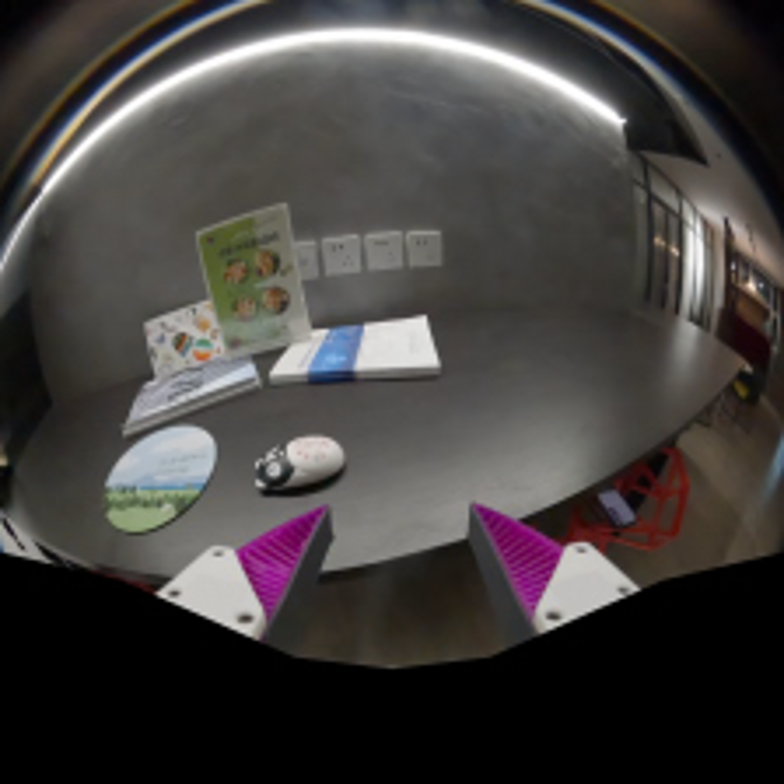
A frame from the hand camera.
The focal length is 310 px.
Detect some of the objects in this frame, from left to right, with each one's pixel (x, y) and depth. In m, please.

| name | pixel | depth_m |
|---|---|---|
| white paper stack | [159, 400] | 0.480 |
| round landscape mouse pad | [162, 474] | 0.316 |
| white patterned card | [190, 337] | 0.614 |
| green menu sign | [250, 271] | 0.559 |
| white wall socket | [306, 250] | 0.633 |
| white computer mouse | [309, 460] | 0.301 |
| white wall socket | [341, 253] | 0.657 |
| white wall socket | [383, 250] | 0.677 |
| white paper stack | [404, 348] | 0.573 |
| white wall socket | [425, 246] | 0.694 |

